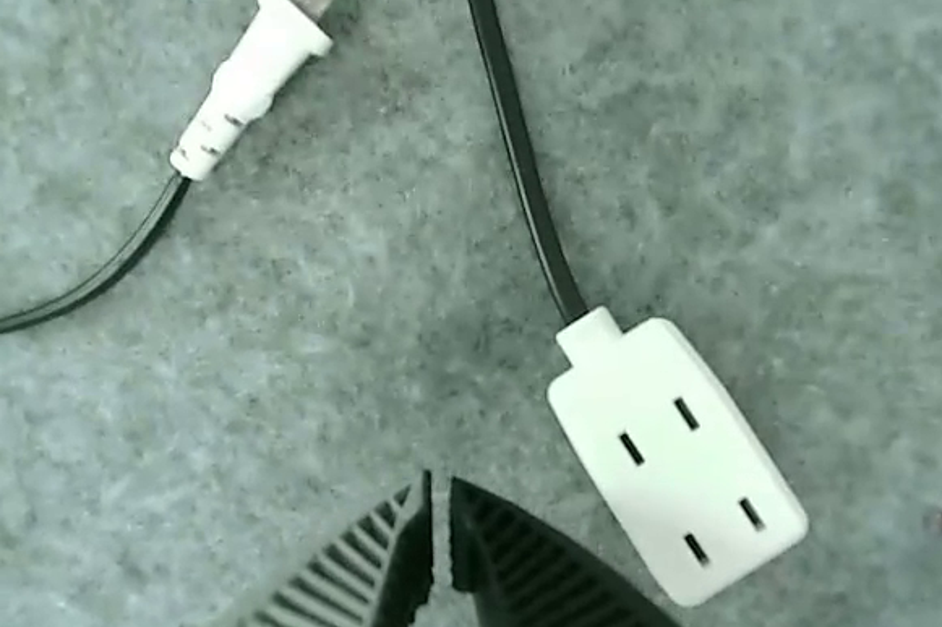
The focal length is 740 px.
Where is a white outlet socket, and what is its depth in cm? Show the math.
Pixel: (678, 459)
Endpoints: (584, 318), (749, 574)
Span in pixels = sqrt((749 - 584)**2 + (574 - 318)**2) = 305 px
True span ~ 5.1 cm
Distance = focal length * true span / span in pixels = 740 * 5.1 / 305 = 12.4 cm
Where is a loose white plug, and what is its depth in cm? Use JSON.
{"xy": [260, 65], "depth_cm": 11.3}
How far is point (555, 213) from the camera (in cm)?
12.5
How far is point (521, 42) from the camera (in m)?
0.119
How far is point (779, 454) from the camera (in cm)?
13.3
